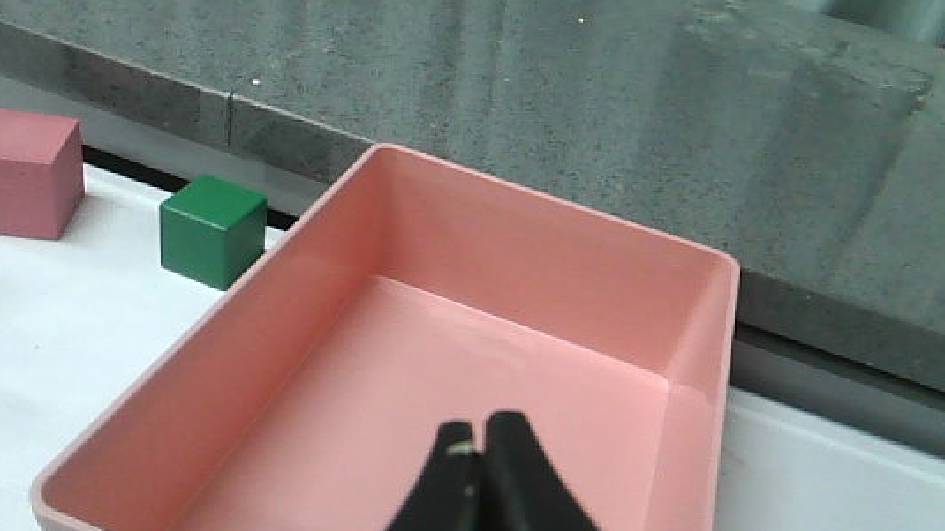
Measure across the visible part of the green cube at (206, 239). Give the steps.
Real span ≈ 6.6 cm
Endpoints: (194, 278), (226, 183)
Span in the image = √((226 − 194)² + (278 − 183)²) = 100 px
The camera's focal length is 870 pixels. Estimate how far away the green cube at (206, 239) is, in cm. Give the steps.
Depth = focal length × real span / span in the image = 870 × 6.6 / 100 = 57.4 cm
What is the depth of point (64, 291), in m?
0.541
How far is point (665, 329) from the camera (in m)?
0.557
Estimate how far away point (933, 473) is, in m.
0.556
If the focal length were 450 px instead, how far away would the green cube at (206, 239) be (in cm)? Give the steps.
Depth = focal length × real span / span in the image = 450 × 6.6 / 100 = 29.7 cm
